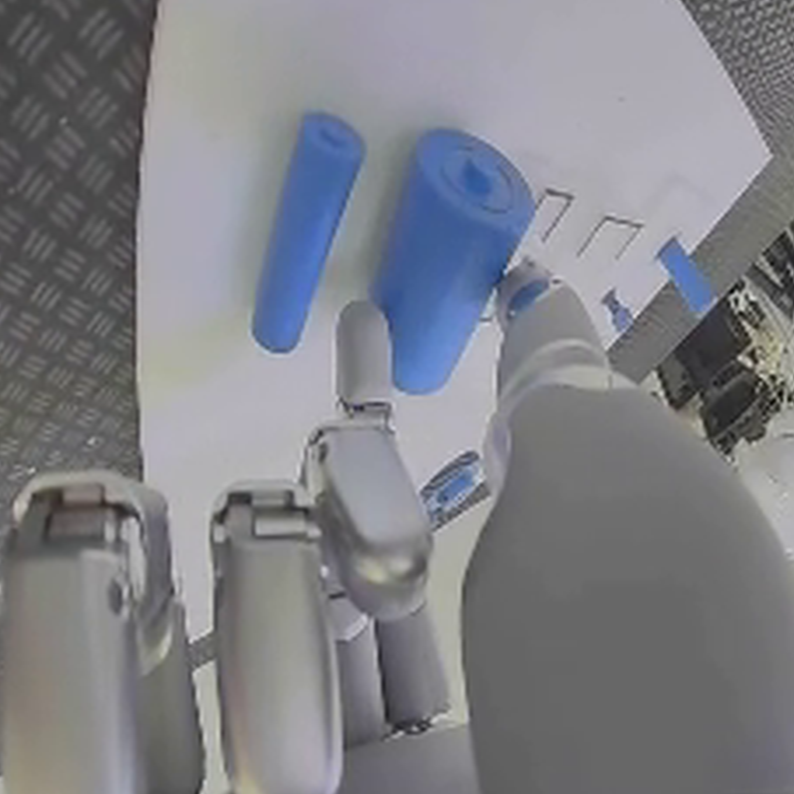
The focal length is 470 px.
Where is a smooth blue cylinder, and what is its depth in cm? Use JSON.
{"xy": [323, 162], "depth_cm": 9.1}
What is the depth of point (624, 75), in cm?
14.1
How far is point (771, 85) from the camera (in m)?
0.208
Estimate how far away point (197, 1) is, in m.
0.062
